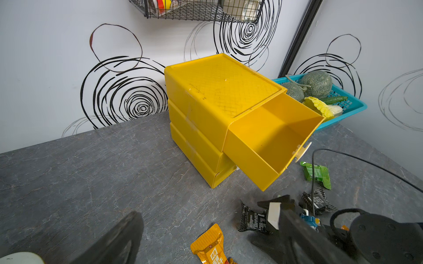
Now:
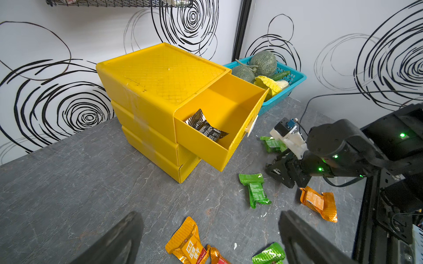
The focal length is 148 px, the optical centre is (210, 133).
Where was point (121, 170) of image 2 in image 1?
[161, 161]
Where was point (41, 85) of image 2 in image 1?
[115, 76]
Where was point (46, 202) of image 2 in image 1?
[101, 173]
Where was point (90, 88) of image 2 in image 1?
[149, 84]
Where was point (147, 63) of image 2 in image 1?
[207, 71]
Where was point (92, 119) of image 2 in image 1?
[144, 109]
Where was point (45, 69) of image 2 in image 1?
[121, 63]
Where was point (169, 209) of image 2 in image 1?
[198, 211]
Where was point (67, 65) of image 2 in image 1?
[137, 62]
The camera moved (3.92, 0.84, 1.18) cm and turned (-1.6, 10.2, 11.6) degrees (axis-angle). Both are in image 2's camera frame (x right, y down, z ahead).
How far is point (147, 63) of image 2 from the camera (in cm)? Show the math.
Same point in image 1: (207, 71)
Lens distortion: small
With the camera's turn undone = (207, 71) rotated by (1.6, -10.2, -11.6) degrees = (167, 69)
Parallax in x = 167 − 147 = 20 px
Pixels from centre = 167 − 210 = -43 px
Depth = (focal length × move right − pixels from centre × move ahead) / parallax = (148 × 3.92 − (-43) × 1.18) / 20 = (580.16 − (-50.74)) / 20 = 630.9 / 20 = 31.5 cm
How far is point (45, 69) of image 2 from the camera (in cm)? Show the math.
Same point in image 1: (121, 63)
Lens distortion: small, but non-square pixels can throw off triangulation
Estimated depth ≈ 36.1 cm
